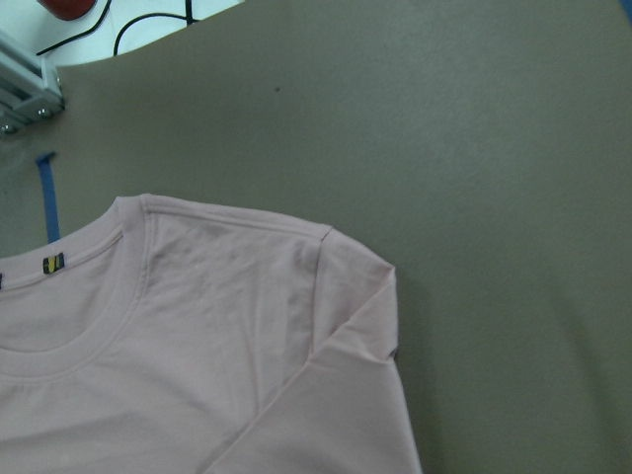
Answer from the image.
Q1. Give me the depth of the point at (433, 426). Give it in centimeters. Leave out the unit.
A1. 24.7

Q2. farther from camera: the point at (482, 212) or the point at (129, 250)?
A2. point at (129, 250)

Q3. Quick one: depth of the point at (587, 392) (centimeters)? Leave out the unit.
A3. 23.2

Q4. How far away does the point at (44, 230) sit from the point where this was shot (centimeters)? Leave out the unit.
A4. 33.4

Q5. How far is the point at (186, 87) from me, looking through this camera (centimeters)? Leave out the unit.
A5. 33.0

